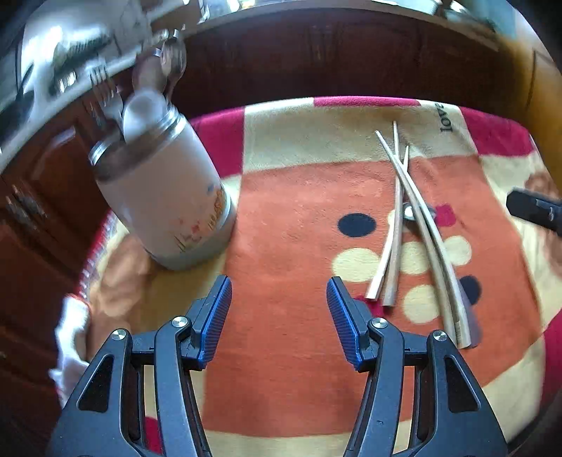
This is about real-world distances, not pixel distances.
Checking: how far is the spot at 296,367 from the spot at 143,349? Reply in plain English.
Close to 103 mm.
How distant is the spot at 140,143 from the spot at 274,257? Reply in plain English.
They're about 137 mm apart.
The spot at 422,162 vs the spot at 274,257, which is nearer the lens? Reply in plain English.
Looks like the spot at 274,257.
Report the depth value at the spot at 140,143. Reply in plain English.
It's roughly 109 mm from the lens.
